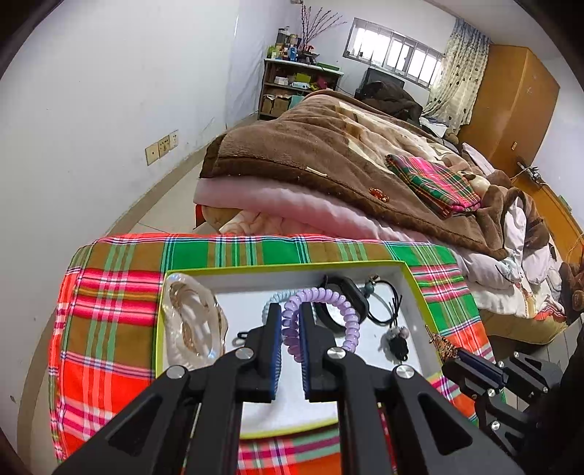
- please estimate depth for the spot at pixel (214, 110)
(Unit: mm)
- Roughly 1221 mm from the viewpoint.
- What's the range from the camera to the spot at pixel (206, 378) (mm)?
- Maybe 69 mm.
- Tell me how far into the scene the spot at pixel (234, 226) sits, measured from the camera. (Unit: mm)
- 412 mm from the camera.
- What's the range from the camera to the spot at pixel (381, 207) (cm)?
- Estimated at 42.5 cm.
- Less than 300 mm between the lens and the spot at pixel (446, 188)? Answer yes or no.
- No.
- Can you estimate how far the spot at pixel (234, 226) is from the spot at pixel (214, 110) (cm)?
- approx 125.9 cm
